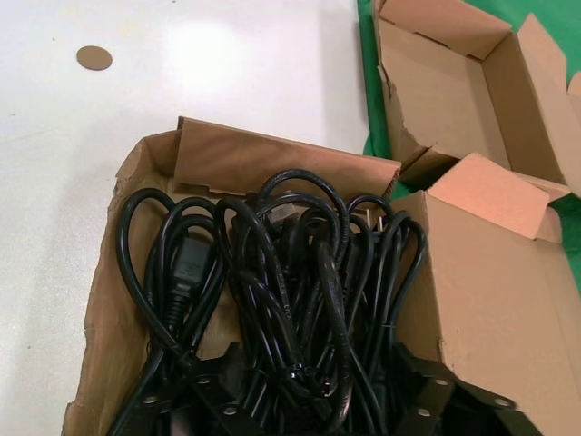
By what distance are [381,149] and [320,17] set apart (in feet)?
0.619

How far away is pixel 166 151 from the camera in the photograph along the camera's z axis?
243mm

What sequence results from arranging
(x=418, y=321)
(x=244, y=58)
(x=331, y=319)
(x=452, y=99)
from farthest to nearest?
(x=452, y=99)
(x=244, y=58)
(x=418, y=321)
(x=331, y=319)

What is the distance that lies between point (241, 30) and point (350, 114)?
14.2 cm

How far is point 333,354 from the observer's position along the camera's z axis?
220mm

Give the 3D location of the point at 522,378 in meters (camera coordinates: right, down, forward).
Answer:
(0.190, 0.131, 0.290)

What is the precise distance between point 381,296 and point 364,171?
98 mm

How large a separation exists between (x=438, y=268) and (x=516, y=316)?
0.110 metres

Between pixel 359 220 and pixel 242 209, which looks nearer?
pixel 242 209

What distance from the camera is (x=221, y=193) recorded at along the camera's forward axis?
27.5cm

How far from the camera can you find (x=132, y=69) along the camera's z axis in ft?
0.985

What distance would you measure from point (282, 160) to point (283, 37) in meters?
0.194

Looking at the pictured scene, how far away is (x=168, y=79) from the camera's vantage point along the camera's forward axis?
1.016 feet

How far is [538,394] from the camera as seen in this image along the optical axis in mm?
295

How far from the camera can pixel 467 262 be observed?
11.87 inches

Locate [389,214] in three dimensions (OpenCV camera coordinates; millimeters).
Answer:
(78, -4, 286)

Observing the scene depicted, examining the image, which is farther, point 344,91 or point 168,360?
point 344,91

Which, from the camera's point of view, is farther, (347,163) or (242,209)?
(347,163)

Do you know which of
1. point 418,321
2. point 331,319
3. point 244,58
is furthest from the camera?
point 244,58

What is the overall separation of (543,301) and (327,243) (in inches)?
10.30

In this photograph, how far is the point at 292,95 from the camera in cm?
35.2

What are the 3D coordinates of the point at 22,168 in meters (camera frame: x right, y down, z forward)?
(-0.184, -0.035, 0.240)

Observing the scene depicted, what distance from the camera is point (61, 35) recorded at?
29.0cm
